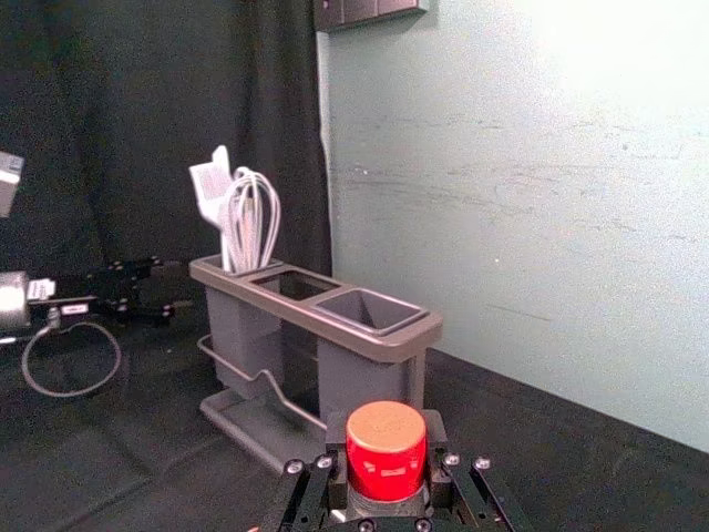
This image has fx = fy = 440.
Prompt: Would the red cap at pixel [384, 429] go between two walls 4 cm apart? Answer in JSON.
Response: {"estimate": true}

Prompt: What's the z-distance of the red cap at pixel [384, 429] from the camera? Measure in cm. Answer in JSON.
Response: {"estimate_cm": 13.0}

